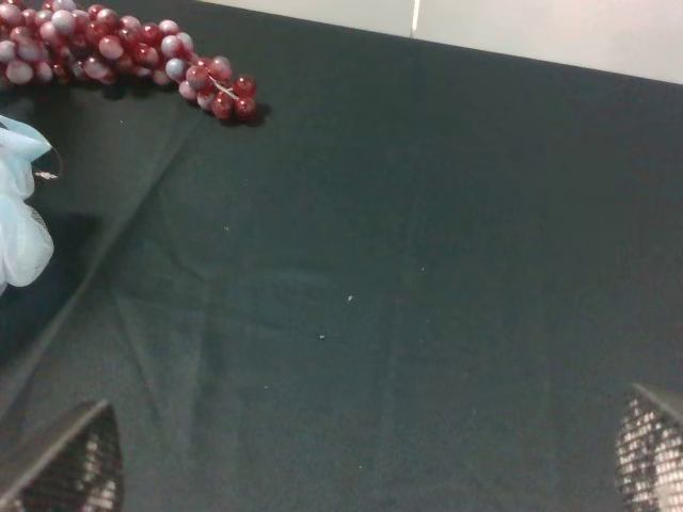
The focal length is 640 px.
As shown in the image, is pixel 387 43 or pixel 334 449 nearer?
pixel 334 449

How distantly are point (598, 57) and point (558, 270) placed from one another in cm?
26.7

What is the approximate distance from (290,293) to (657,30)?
0.42m

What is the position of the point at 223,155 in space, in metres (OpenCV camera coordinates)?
(-0.094, -0.086, 0.524)

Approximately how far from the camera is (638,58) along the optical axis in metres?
0.60

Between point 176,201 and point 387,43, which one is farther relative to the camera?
point 387,43

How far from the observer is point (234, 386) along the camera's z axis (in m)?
0.39

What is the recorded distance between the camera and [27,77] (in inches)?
21.88

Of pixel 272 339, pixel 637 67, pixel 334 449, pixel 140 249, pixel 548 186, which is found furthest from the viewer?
pixel 637 67

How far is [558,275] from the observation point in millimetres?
456

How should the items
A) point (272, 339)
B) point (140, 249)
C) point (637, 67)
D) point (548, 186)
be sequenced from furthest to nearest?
1. point (637, 67)
2. point (548, 186)
3. point (140, 249)
4. point (272, 339)

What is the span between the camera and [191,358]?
0.41 m

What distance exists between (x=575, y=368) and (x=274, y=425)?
19.2cm

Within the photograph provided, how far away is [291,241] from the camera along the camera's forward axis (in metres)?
0.47

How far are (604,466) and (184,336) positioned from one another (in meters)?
0.26

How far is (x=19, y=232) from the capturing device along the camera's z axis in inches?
15.95

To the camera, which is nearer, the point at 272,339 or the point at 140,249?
the point at 272,339

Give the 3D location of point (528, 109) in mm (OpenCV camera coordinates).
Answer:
(169, -135, 574)

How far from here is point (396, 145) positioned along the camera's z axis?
538mm

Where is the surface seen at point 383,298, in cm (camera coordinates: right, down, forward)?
(3.1, 2.5, 43.9)

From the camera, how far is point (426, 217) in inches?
19.19

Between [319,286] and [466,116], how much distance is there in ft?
0.74

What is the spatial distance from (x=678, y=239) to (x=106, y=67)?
48.2cm
